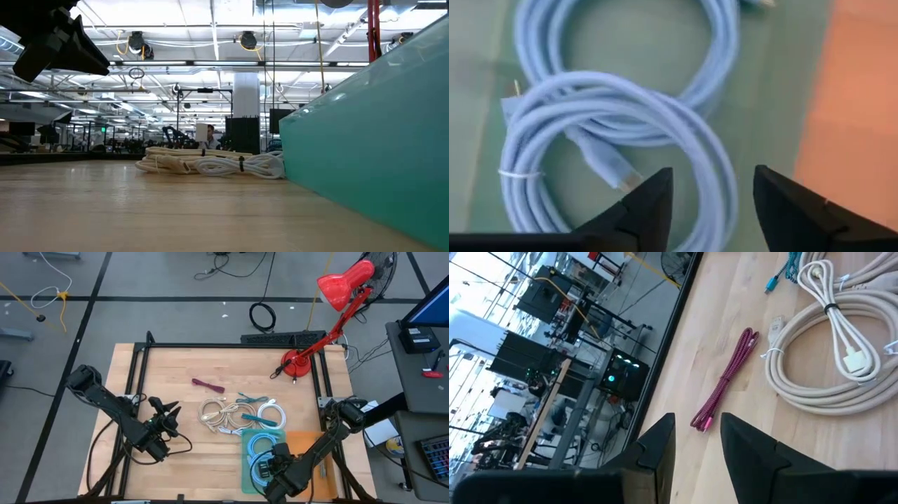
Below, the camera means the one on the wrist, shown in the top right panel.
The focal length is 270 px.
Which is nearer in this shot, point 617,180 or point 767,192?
point 767,192

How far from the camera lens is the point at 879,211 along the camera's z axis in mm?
186

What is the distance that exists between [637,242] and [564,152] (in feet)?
0.47

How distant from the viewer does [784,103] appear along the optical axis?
0.18 meters

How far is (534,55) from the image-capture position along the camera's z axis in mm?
169

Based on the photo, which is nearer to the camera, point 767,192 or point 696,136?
point 767,192

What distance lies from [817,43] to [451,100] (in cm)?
24.9

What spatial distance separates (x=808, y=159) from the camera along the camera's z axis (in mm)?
186

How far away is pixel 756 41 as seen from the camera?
18.3 cm

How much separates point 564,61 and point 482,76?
55mm

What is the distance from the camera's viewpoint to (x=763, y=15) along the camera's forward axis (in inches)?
7.19

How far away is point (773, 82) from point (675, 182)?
9.7 centimetres

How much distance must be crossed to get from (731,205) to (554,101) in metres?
0.13

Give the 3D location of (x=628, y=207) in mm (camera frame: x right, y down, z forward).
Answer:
(-12, 21, 70)

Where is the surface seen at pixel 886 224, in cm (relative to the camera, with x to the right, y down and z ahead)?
(15.4, 7.2, 18.7)

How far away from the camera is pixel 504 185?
17.0 cm

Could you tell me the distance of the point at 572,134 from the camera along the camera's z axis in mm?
175

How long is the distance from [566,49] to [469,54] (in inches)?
2.51

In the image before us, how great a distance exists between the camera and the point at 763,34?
0.18 metres

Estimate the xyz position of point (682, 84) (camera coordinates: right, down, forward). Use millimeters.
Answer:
(6, -28, 185)

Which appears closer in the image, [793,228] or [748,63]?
[793,228]
